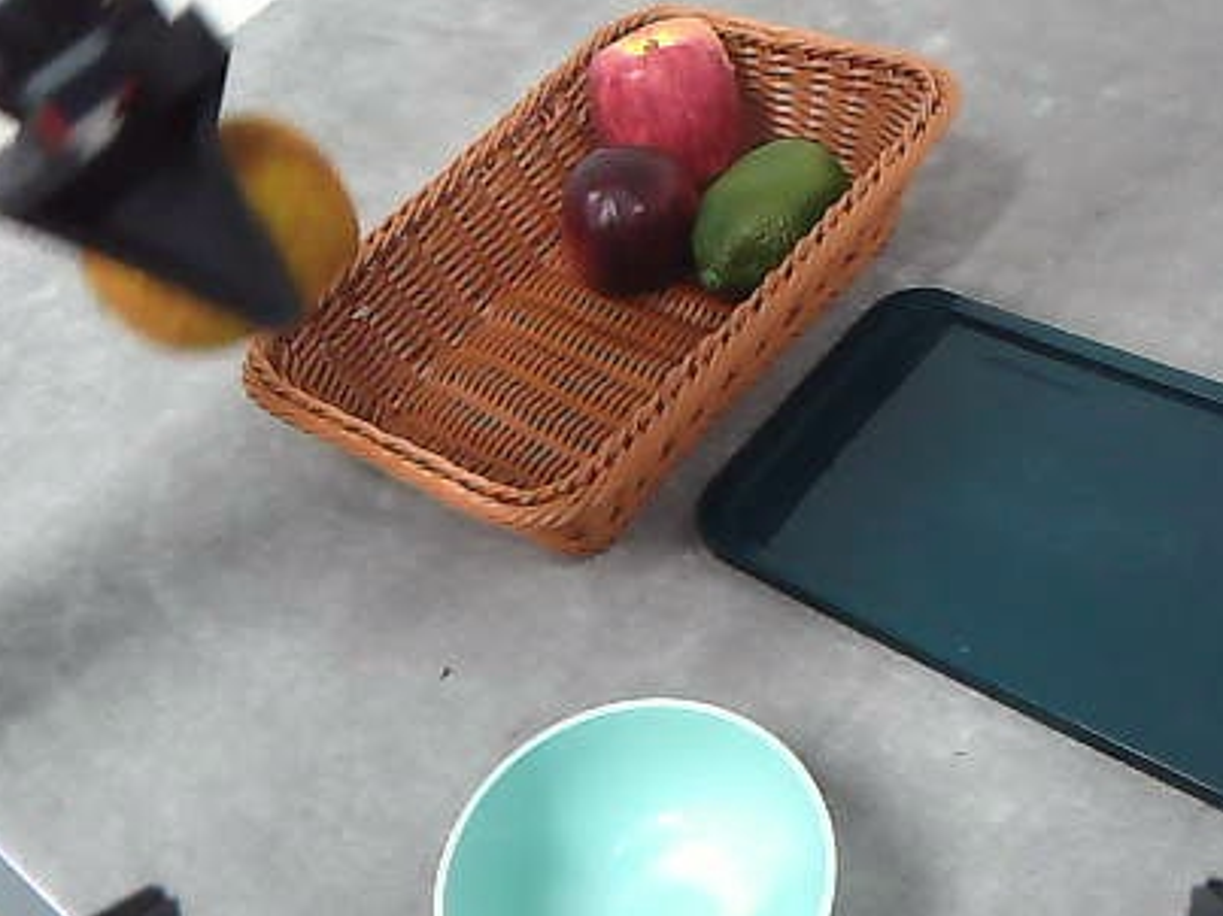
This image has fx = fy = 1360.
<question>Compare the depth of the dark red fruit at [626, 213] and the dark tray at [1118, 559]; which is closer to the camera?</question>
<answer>the dark tray</answer>
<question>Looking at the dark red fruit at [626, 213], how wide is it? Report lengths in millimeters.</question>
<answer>55 millimeters</answer>
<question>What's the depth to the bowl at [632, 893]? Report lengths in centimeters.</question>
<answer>44.4 centimeters</answer>
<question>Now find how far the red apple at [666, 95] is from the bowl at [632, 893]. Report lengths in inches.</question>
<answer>13.9 inches</answer>
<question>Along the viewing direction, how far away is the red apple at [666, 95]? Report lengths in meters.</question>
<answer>0.600 meters</answer>
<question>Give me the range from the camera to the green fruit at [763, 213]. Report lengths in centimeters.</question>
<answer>55.9 centimeters</answer>
